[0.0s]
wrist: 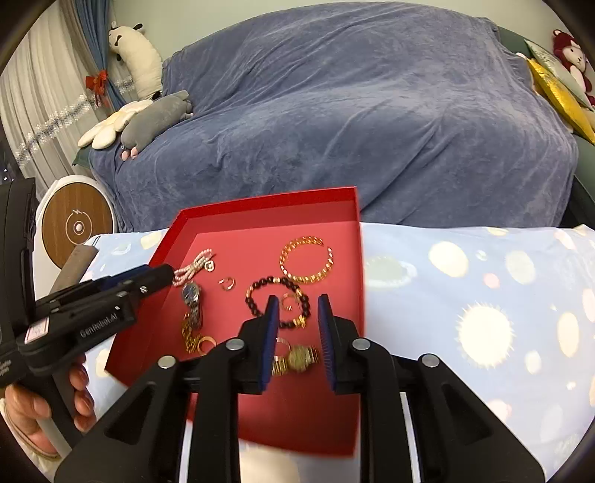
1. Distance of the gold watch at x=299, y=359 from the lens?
165 millimetres
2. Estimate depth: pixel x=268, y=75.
817 millimetres
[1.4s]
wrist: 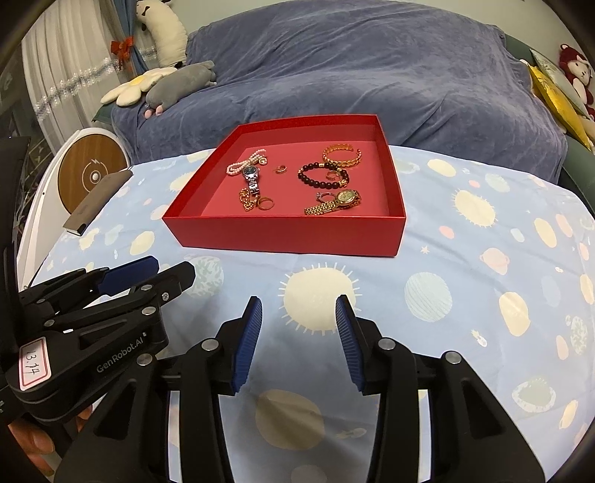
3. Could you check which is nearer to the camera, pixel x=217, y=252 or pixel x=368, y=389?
pixel x=368, y=389
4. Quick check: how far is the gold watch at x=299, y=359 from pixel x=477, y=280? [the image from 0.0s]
194 millimetres
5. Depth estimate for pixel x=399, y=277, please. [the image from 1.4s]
188 millimetres
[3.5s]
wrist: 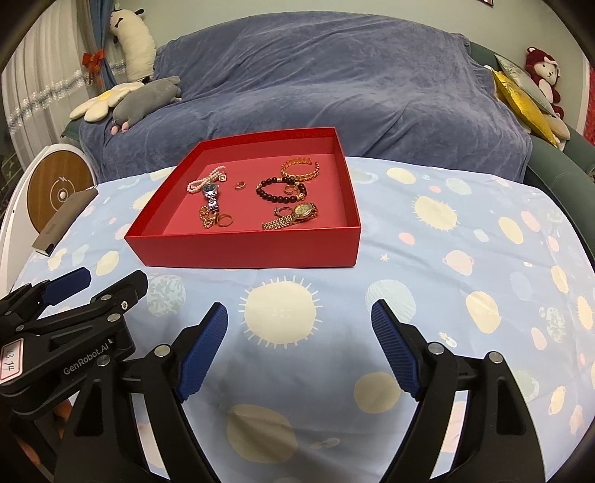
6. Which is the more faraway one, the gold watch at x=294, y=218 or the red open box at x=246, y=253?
the gold watch
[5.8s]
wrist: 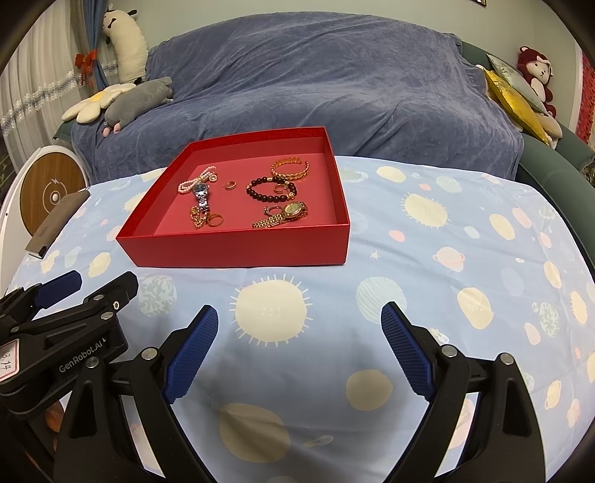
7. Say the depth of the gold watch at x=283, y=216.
254 millimetres
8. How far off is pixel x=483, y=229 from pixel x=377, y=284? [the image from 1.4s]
157 millimetres
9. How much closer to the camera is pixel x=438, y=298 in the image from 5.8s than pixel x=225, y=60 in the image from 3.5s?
749 millimetres
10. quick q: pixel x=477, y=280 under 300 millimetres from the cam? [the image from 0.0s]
yes
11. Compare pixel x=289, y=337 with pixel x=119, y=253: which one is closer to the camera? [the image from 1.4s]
pixel x=289, y=337
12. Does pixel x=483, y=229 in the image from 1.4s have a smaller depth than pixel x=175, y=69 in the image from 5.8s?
yes
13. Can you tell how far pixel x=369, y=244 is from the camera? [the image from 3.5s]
228 millimetres
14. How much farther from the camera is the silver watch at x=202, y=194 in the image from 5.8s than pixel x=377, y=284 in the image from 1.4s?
102 millimetres
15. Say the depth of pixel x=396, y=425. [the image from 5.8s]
111 millimetres
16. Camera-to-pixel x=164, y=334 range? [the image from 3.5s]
171 millimetres
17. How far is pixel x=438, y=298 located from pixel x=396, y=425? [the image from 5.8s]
121 millimetres
